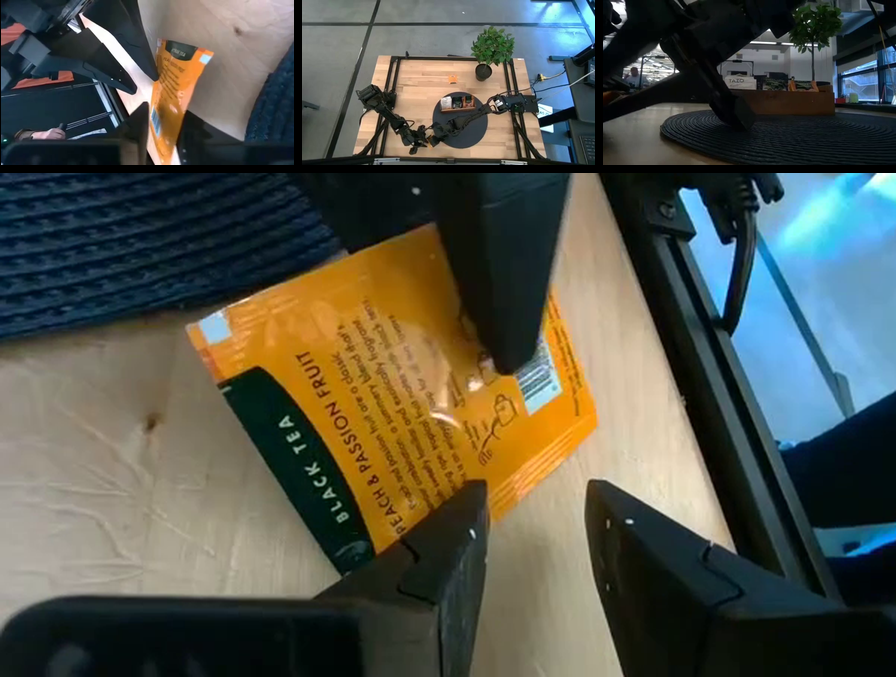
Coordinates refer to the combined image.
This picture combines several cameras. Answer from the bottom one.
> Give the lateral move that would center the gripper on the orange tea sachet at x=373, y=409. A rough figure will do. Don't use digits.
Left three centimetres.
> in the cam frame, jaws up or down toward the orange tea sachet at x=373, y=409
Up.
